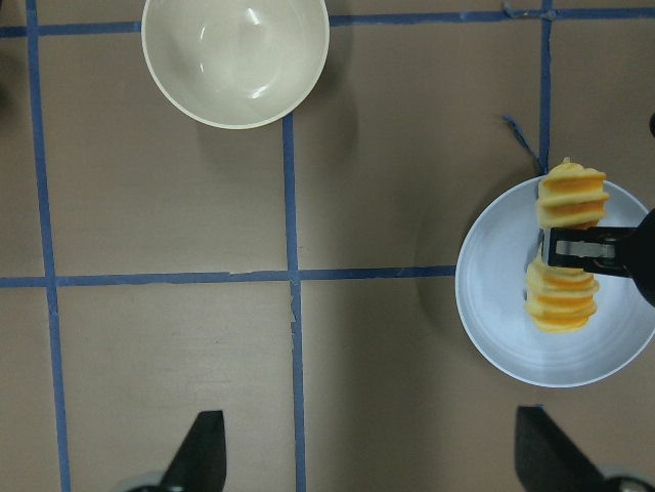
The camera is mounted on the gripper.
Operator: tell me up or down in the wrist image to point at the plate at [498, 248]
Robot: Up
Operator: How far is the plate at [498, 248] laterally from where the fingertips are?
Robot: 148 mm right
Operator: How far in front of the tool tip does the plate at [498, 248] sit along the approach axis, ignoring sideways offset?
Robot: Around 303 mm
